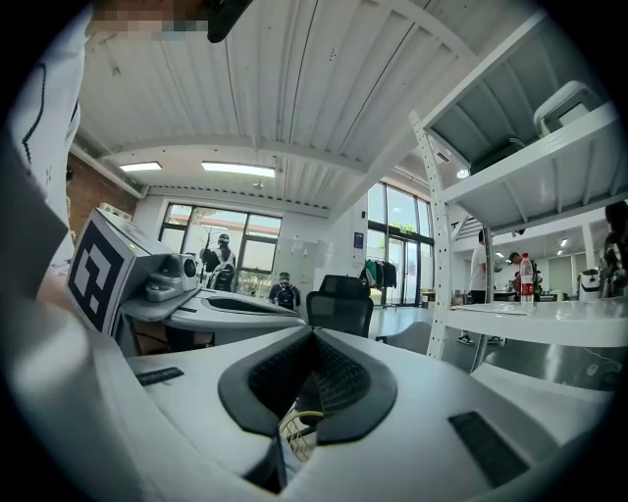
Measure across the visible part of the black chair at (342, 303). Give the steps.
True span ≈ 51.7 cm
Edges: (306, 296), (372, 309)
Span in the image = √((372 - 306)² + (309 - 296)²) = 67 px
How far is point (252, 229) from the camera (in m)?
3.665
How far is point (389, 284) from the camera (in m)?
3.797
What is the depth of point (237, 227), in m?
3.599
